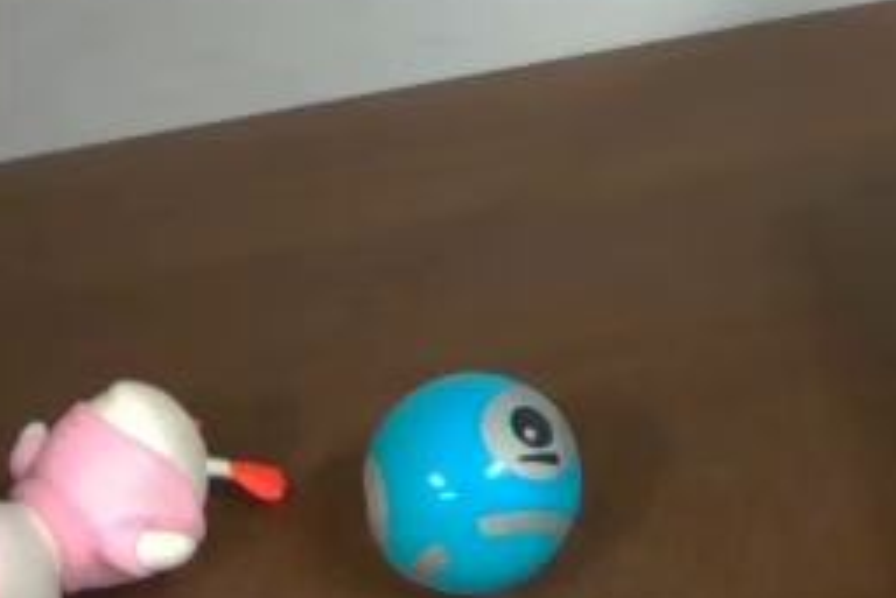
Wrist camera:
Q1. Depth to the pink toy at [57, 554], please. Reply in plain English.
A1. 31.6 cm from the camera.

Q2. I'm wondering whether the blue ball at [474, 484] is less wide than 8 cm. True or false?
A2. true

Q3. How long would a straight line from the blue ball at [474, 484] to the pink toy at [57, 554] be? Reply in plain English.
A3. About 12.5 cm apart.

